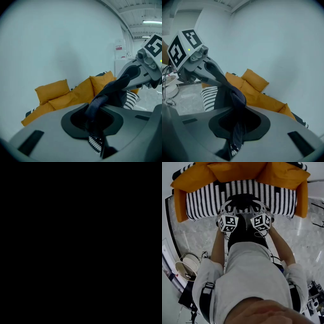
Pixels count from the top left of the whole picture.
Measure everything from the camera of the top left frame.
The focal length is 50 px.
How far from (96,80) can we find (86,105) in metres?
0.506

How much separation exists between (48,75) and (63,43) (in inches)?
15.76

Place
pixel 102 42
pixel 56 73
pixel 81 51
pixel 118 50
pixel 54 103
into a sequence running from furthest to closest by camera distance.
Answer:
pixel 118 50 > pixel 102 42 > pixel 81 51 > pixel 56 73 > pixel 54 103

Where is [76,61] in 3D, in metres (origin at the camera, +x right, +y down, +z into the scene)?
(-0.064, -0.251, 0.597)

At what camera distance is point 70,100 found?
44.6 centimetres

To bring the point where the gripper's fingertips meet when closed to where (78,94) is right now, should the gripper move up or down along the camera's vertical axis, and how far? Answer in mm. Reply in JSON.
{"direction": "down", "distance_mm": 84}

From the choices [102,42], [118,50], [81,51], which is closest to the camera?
[81,51]

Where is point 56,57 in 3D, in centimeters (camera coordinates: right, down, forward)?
(-27.8, -25.0, 48.5)

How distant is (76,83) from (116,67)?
44.73 inches

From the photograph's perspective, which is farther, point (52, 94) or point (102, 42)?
point (102, 42)

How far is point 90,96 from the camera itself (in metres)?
0.557

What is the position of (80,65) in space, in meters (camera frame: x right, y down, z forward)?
(-0.010, -0.213, 0.636)

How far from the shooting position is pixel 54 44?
43.3cm

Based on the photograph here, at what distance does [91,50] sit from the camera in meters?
0.656

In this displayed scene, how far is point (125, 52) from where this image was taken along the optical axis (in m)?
0.741

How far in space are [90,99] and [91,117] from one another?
1.652ft

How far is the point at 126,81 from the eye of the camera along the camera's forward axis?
5.8cm

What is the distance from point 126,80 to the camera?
59 mm

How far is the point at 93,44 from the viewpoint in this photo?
0.634 meters

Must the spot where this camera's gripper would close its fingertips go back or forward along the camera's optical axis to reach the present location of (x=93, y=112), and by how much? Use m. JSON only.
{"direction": "back", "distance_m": 0.022}

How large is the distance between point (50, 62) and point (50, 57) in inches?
1.90

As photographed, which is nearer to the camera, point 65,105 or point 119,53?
point 65,105

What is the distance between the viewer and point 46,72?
470mm

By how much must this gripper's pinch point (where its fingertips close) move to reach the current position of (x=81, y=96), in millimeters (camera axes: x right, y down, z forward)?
(-21, 112, 392)

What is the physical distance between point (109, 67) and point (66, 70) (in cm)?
94.8

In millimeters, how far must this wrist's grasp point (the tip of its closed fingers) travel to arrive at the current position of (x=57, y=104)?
421

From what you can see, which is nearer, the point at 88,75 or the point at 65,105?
the point at 65,105
